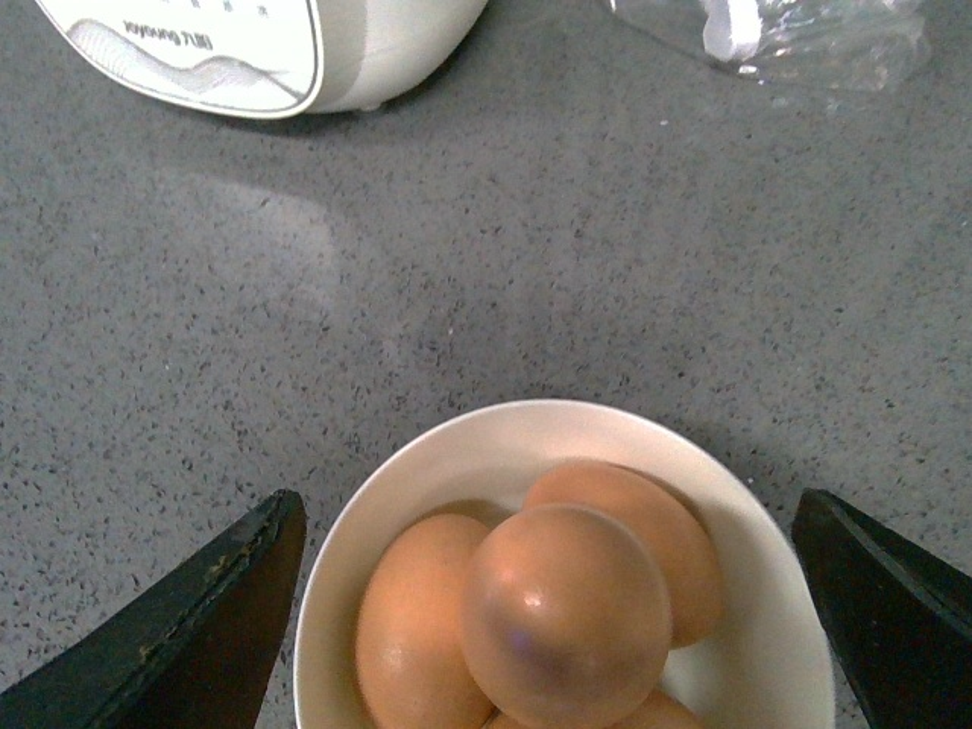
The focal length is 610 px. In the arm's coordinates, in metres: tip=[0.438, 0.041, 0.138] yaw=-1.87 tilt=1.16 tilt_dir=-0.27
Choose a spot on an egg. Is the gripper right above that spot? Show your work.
Egg: at (565, 637)
Going straight down, the gripper lands at: (533, 534)
Error right in the picture ≈ 0.005 m
Error up in the picture ≈ -0.016 m
Picture right, in the arm's axes = (cos(yaw), sin(yaw)) = (cos(-1.87), sin(-1.87)) = (-0.295, -0.956)
Picture up, in the arm's axes = (-sin(yaw), cos(yaw)) = (0.956, -0.295)
Move = error right · picture right + error up · picture up = 0.005 · (-0.295, -0.956) + (-0.016) · (0.956, -0.295) = (-0.017, 0.000) m
New position = tip + move = (0.438, 0.041) + (-0.017, 0.000) = (0.421, 0.041) m
Distance to move = √((-0.017)² + 0.000²) = 0.017 m
Lined up (within 0.02 m)? 0.017 < 0.02, so yes
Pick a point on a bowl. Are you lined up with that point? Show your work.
Bowl: at (488, 456)
Going straight down, the gripper lands at: (533, 534)
Error right in the picture ≈ -0.011 m
Error up in the picture ≈ 0.039 m
Picture right, in the arm's axes = (cos(yaw), sin(yaw)) = (cos(-1.87), sin(-1.87)) = (-0.295, -0.956)
Picture up, in the arm's axes = (-sin(yaw), cos(yaw)) = (0.956, -0.295)
Move = error right · picture right + error up · picture up = -0.011 · (-0.295, -0.956) + 0.039 · (0.956, -0.295) = (0.041, -0.001) m
New position = tip + move = (0.438, 0.041) + (0.041, -0.001) = (0.479, 0.040) m
Distance to move = √(0.041² + (-0.001)²) = 0.041 m
Lined up (within 0.02 m)? 0.041 ≥ 0.02, so no
